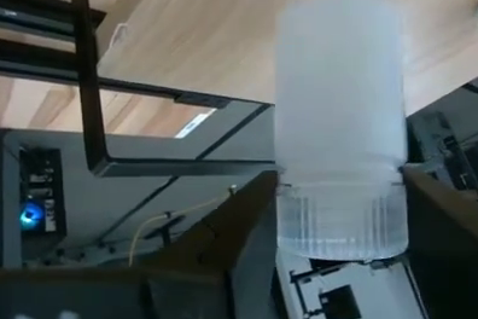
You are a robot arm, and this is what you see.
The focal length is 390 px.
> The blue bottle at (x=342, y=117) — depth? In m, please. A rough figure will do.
~0.10 metres.
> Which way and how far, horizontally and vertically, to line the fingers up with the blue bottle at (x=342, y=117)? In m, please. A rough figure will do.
0.00 metres right and 0.02 metres up.
